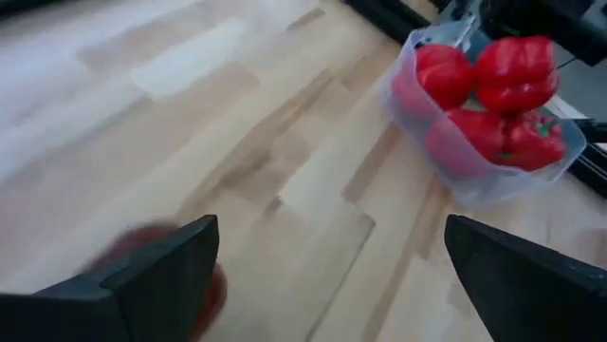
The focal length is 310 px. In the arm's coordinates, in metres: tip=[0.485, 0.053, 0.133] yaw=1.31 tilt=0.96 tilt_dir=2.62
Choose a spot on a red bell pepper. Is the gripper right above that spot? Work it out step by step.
Red bell pepper: at (517, 75)
Where the gripper would land: (252, 297)
Offset right in the picture ~ 0.219 m
Offset up in the picture ~ 0.199 m
Picture right, in the arm's axes = (cos(yaw), sin(yaw)) = (cos(1.31), sin(1.31)) = (0.258, 0.966)
Picture up, in the arm's axes = (-sin(yaw), cos(yaw)) = (-0.966, 0.258)
Move = offset right * picture right + offset up * picture up = 0.219 * (0.258, 0.966) + 0.199 * (-0.966, 0.258) = (-0.136, 0.263) m
New position = tip + move = (0.485, 0.053) + (-0.136, 0.263) = (0.349, 0.316) m
Length of the move = sqrt((-0.136)**2 + 0.263**2) = 0.296 m
Lined up (within 0.02 m)? 0.296 >= 0.02, so no
